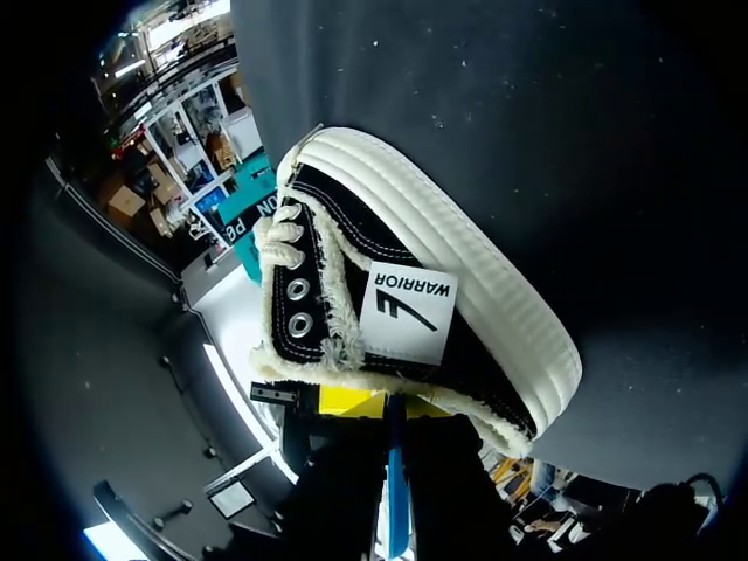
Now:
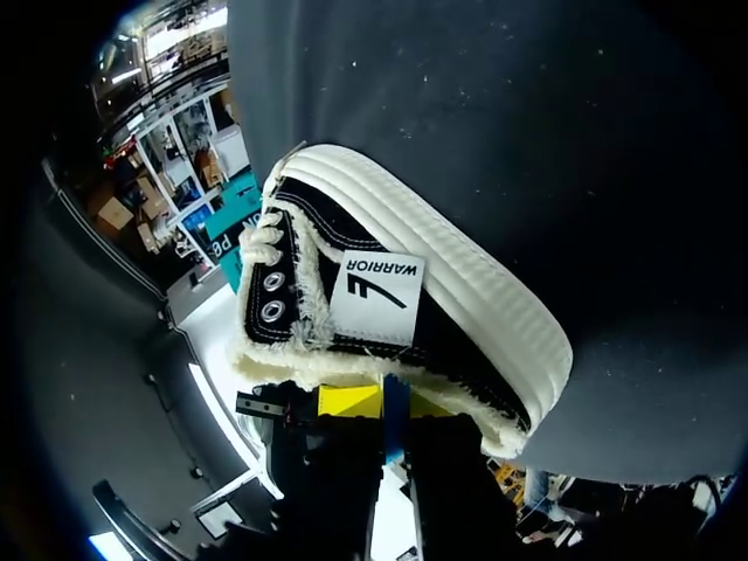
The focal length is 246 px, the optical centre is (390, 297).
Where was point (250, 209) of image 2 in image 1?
[265, 192]
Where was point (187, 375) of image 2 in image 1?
[202, 356]
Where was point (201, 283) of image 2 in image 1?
[216, 264]
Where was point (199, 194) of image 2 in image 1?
[212, 177]
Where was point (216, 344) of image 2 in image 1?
[231, 324]
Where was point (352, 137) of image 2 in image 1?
[374, 122]
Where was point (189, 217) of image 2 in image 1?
[203, 200]
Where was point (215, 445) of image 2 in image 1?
[229, 425]
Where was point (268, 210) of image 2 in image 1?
[285, 202]
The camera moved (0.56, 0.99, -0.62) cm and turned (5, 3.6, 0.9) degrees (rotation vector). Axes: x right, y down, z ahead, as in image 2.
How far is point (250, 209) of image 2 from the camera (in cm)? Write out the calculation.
Same point in image 1: (265, 192)
Lens distortion: too large to triangulate
Depth ≈ 41.7 cm
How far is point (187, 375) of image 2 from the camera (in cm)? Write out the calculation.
Same point in image 1: (202, 356)
Lens distortion: too large to triangulate
Depth ≈ 223.0 cm
